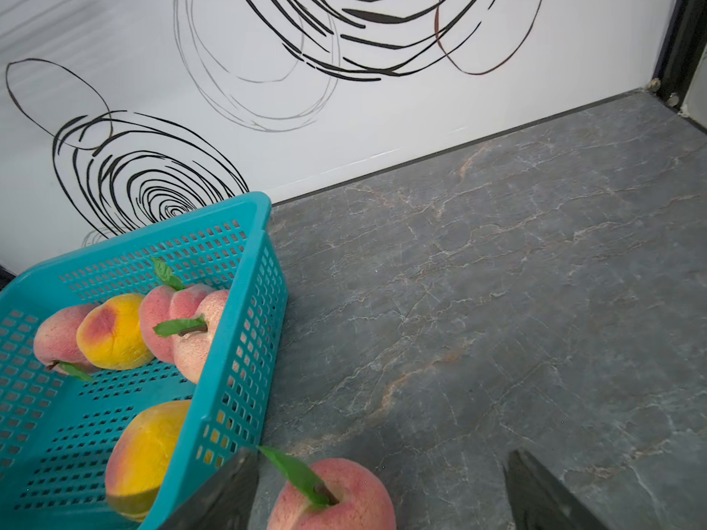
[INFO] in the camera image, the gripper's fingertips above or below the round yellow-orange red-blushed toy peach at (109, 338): below
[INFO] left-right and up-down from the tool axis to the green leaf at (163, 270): left: 22 cm; down: 6 cm
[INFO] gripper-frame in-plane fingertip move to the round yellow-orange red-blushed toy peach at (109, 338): left: 28 cm; down: 12 cm
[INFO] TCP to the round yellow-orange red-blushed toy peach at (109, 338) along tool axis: 18 cm
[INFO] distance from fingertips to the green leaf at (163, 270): 31 cm
